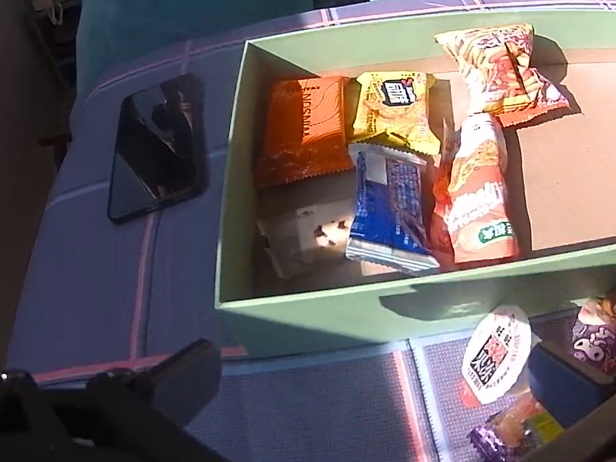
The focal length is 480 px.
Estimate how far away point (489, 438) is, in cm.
20.9
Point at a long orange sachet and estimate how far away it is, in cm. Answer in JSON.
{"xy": [475, 192], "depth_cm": 28.7}
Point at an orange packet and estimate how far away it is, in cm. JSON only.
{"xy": [300, 131], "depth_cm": 32.4}
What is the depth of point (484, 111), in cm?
32.8
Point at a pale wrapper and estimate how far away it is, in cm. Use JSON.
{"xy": [296, 233], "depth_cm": 27.6}
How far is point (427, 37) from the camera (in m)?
0.367
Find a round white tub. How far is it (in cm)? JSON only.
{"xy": [498, 353], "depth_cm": 21.8}
